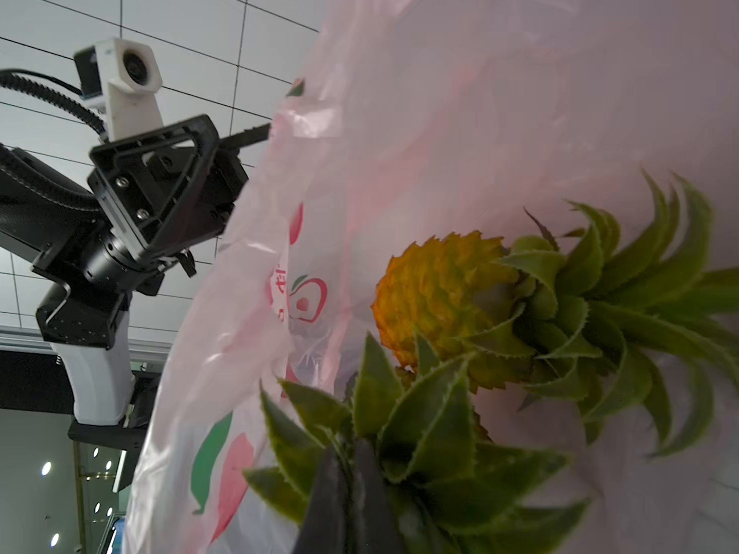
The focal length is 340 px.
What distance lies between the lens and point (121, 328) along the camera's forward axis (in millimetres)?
339

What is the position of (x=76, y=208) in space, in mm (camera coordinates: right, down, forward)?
(-216, -47, 233)

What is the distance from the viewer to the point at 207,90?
52.3 centimetres

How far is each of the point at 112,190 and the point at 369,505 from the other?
215 millimetres

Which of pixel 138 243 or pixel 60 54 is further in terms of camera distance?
pixel 60 54

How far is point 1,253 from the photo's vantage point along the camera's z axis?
1.721 ft

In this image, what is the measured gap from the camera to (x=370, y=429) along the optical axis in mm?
83

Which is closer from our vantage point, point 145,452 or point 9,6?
point 145,452

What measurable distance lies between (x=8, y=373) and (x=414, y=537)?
96.6 centimetres

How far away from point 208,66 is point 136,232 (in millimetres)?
442

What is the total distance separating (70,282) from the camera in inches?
10.54

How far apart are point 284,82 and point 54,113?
35.1 centimetres

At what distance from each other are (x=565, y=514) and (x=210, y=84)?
633 mm

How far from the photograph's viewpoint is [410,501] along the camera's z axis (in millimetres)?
76

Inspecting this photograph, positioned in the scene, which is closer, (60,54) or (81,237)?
(81,237)

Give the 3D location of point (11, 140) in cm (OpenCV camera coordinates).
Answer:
(-54.4, -19.3, 47.2)

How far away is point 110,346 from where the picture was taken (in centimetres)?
32.9

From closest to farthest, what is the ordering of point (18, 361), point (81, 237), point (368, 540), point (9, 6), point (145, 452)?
point (368, 540)
point (145, 452)
point (81, 237)
point (9, 6)
point (18, 361)

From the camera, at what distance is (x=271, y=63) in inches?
21.05

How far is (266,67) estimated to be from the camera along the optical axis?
53.5cm

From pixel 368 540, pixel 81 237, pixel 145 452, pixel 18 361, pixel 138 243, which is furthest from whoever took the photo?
pixel 18 361

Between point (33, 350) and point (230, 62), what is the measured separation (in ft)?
2.002

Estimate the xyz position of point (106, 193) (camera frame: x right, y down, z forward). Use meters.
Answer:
(-0.160, -0.047, 0.193)
